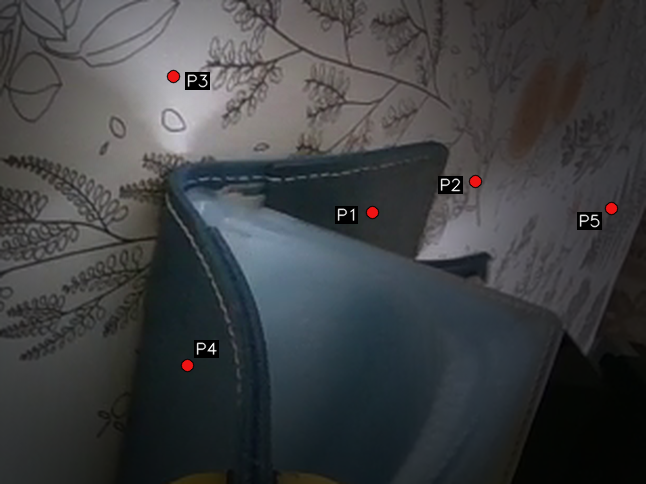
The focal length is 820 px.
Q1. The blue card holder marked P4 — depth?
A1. 5.3 inches

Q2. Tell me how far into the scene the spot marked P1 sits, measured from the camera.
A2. 8.1 inches

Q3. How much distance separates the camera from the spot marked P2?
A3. 11.1 inches

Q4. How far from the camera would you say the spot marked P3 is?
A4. 5.3 inches

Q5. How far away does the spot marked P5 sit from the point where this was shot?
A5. 20.4 inches

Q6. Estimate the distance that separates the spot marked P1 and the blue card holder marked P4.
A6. 3.3 inches

